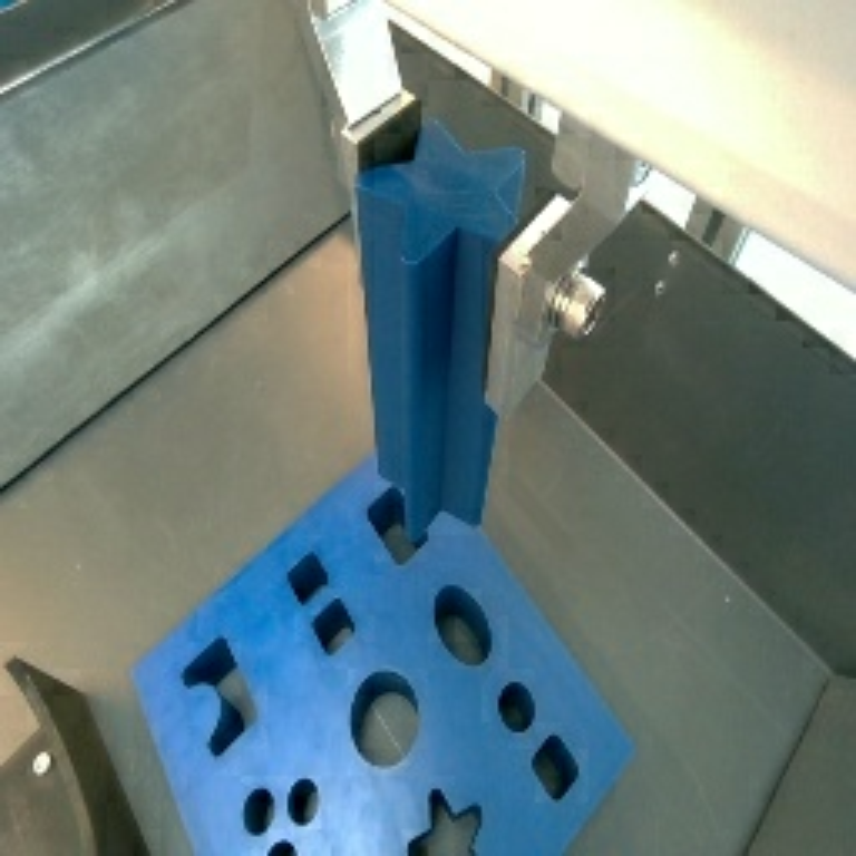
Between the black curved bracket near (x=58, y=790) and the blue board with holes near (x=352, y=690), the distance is two hundred fifteen millimetres.
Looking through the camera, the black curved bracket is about three hundred fifty-four millimetres away.
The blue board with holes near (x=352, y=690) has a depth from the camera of three hundred thirty-two millimetres.
